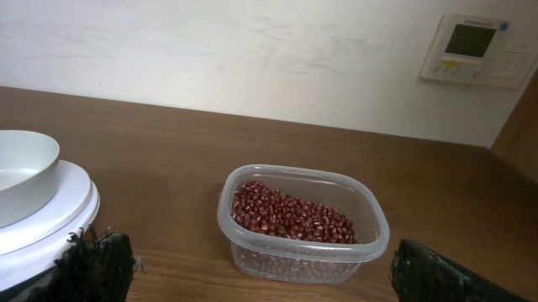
> Would the NumPy slice img[:, :img.shape[1] // 2] include the bowl @ (29, 148)?
yes
> I want a half-size crop that includes the bowl @ (29, 148). Which half do I discard, right or left?
right
